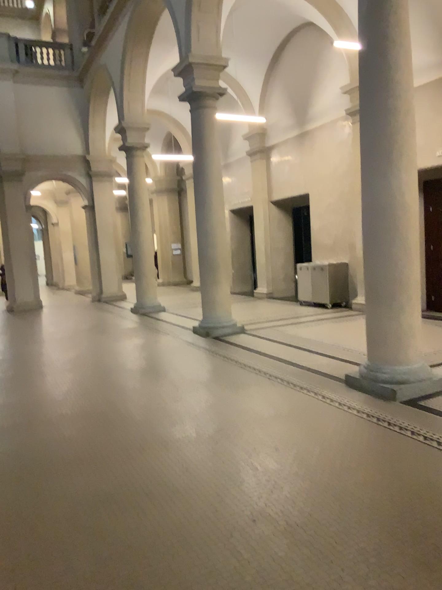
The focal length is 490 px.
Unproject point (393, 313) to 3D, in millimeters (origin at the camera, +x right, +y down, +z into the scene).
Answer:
(1716, 246, 4840)

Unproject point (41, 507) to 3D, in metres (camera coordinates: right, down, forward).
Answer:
(-1.12, 1.36, 3.06)

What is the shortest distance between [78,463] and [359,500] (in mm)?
2022

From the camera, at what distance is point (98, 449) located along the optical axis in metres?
3.87

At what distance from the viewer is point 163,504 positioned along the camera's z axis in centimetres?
299

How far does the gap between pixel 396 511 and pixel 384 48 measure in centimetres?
400

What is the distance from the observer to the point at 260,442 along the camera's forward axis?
3.83m

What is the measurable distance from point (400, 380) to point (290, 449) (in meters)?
1.65

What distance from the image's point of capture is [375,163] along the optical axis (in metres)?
4.72

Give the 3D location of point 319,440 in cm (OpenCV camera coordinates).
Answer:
(78, 118, 381)

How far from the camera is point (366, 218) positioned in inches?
190

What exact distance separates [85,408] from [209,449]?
1653 mm

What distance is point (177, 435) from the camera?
13.3ft

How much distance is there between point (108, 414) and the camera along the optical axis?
4.61 metres

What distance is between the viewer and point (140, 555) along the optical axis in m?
2.52

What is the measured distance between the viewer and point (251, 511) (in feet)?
9.39

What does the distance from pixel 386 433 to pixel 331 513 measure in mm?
1289
